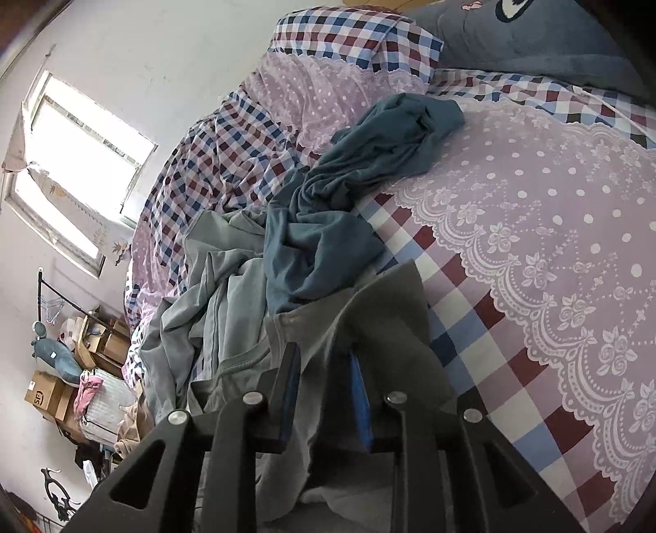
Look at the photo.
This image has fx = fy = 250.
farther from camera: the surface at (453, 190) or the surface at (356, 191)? The surface at (356, 191).
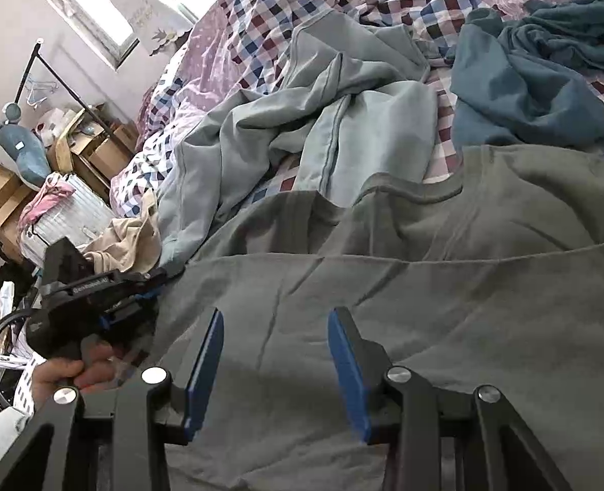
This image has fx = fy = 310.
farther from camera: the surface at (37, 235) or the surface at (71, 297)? The surface at (37, 235).
